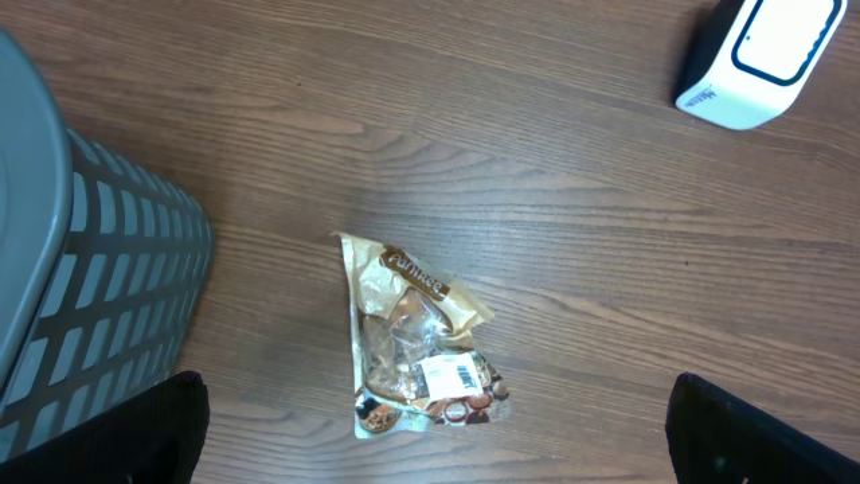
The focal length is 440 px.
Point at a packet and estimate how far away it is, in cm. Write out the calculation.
Position in the image: (427, 383)
Edges: (419, 261), (432, 423)
Size in the image = √((432 - 419)² + (423 - 261)²) = 163 px
Real size ≈ 15.9 cm
Distance = focal length · real size / size in the image = 440 · 15.9 / 163 = 42.9 cm
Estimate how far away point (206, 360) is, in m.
0.408
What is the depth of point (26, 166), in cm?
14.6
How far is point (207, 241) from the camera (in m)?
0.377
